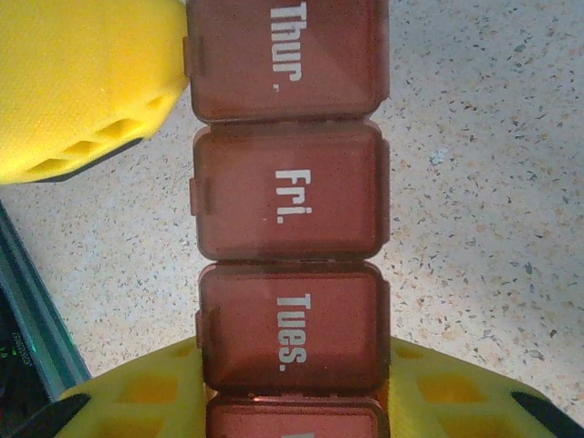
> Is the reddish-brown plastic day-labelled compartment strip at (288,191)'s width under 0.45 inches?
no
